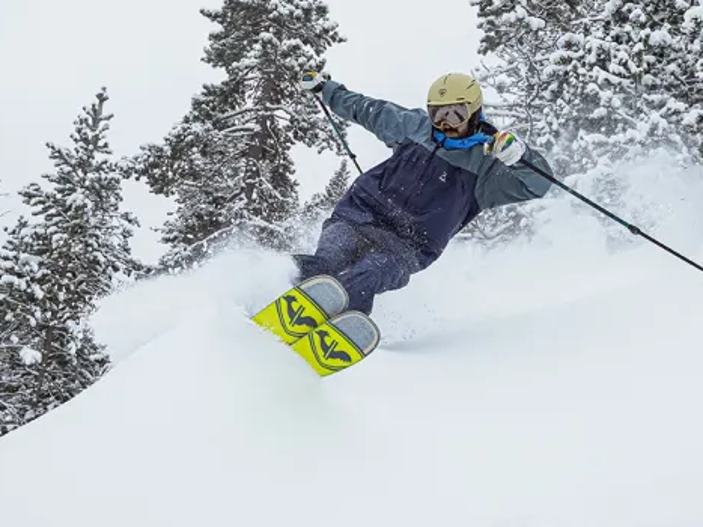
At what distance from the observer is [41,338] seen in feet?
48.7

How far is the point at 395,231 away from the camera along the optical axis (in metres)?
5.67

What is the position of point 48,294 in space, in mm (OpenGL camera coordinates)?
(-6480, -592, -15087)

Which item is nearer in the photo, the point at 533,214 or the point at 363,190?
the point at 363,190

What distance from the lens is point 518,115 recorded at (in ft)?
55.1

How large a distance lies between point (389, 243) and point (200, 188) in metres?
11.0

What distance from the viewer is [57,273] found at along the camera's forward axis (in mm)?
15261

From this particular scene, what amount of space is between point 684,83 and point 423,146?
11659 mm

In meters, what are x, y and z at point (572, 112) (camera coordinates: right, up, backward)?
(5.20, 3.55, -14.91)

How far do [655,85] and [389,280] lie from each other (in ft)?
38.9

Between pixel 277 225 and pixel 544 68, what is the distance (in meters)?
7.60

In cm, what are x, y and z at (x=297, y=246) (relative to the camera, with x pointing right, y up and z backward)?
(-116, 46, -1547)

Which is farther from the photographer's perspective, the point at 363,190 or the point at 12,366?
the point at 12,366

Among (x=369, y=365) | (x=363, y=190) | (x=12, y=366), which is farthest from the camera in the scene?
(x=12, y=366)

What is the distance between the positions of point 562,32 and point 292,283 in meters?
13.9

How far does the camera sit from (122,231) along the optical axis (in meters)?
16.6

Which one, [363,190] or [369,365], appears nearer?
[369,365]

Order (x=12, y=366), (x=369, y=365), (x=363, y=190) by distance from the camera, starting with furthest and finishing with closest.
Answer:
(x=12, y=366) > (x=363, y=190) > (x=369, y=365)

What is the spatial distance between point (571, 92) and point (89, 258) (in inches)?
457

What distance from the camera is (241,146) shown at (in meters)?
15.3

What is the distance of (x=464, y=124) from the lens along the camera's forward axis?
5445 mm

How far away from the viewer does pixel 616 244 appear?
1374 cm

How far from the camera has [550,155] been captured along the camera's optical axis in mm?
15434
